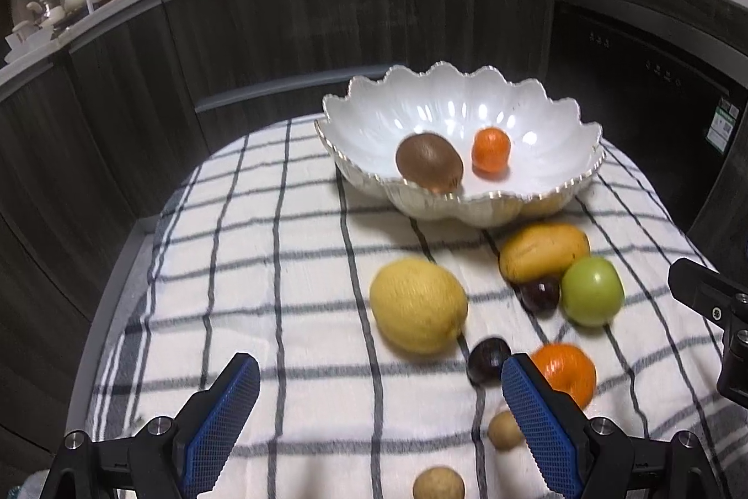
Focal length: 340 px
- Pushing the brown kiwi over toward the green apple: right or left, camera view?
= right
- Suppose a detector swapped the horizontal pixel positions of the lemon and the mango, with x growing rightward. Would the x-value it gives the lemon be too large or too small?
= too large
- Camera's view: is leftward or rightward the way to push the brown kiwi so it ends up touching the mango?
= rightward
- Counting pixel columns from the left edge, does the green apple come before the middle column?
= no
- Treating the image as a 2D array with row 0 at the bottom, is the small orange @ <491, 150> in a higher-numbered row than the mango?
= yes
